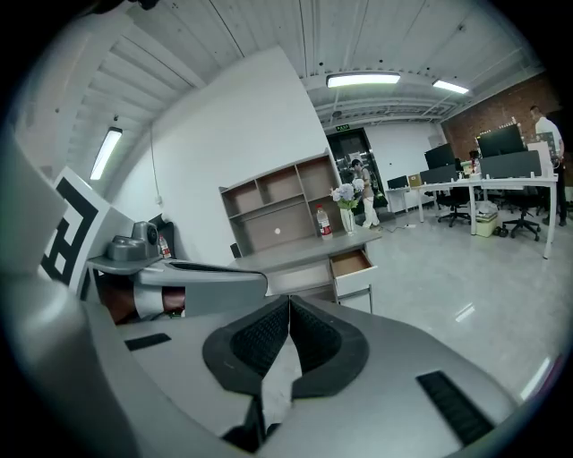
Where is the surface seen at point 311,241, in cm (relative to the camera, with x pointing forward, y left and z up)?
(88.9, -14.6, -9.0)

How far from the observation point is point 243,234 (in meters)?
1.109

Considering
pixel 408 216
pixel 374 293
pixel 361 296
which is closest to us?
pixel 361 296

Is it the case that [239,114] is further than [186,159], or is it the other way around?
[186,159]

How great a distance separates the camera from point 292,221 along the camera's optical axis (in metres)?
1.071

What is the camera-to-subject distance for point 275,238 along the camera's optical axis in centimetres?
111.2

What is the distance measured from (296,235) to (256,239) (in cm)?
34.5

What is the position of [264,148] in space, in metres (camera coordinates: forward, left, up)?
(0.994, 0.201, 0.656)

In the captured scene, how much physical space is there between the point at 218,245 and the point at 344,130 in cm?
334.7

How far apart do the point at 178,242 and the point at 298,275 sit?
1.366m

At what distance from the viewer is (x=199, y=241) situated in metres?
1.228

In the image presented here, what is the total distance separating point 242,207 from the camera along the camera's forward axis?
1.095 meters

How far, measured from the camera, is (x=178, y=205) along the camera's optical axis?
1191mm

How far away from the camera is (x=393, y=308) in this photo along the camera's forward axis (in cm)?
81.7

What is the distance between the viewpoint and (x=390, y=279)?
45.06 inches

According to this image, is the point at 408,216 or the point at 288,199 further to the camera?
the point at 408,216

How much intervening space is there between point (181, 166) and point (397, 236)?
3237 mm

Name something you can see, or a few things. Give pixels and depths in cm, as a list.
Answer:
- drawer (352, 262): 68.8 cm
